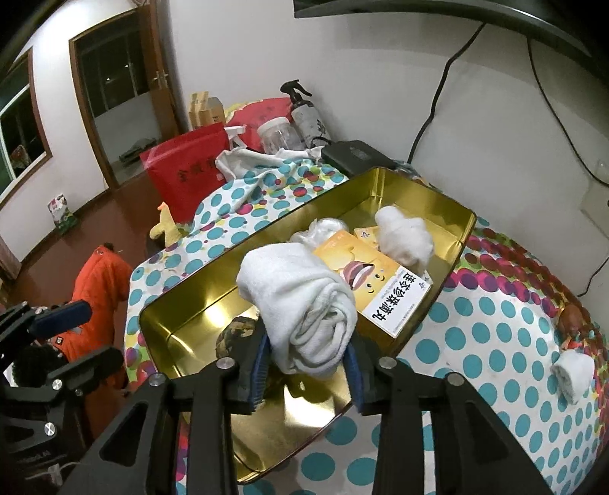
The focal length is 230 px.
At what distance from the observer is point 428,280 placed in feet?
0.601

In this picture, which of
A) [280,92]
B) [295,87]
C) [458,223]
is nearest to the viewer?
[458,223]

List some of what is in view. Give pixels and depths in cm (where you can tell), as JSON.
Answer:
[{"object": "jar", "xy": [276, 135], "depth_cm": 40.7}, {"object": "braided rope ball", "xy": [236, 335]}, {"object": "yellow box", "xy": [377, 282], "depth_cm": 15.3}, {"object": "gold tin tray", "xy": [183, 324], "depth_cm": 19.8}, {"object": "rolled white towel", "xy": [301, 301], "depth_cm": 9.3}, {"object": "white sock roll", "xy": [404, 236], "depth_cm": 17.1}]

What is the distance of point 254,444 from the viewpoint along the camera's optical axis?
0.431 ft

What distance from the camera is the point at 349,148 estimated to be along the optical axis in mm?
398

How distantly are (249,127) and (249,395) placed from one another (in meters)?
0.558

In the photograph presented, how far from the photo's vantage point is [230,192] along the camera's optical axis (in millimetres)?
360

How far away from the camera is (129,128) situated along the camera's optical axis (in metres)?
2.376

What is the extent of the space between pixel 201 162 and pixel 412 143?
0.382m

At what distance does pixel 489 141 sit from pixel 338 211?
0.259 meters

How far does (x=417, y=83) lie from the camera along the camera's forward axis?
0.267 metres

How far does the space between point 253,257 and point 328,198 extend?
0.165 m

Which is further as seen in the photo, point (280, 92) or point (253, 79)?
point (253, 79)

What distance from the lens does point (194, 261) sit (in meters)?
0.265

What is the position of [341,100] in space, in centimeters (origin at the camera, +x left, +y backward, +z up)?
(-7.9, -40.8, 33.2)

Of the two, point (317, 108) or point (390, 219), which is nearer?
point (390, 219)

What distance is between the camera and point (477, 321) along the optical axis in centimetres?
18.6

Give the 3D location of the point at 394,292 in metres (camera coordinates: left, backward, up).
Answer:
(-0.060, -0.146, -0.022)
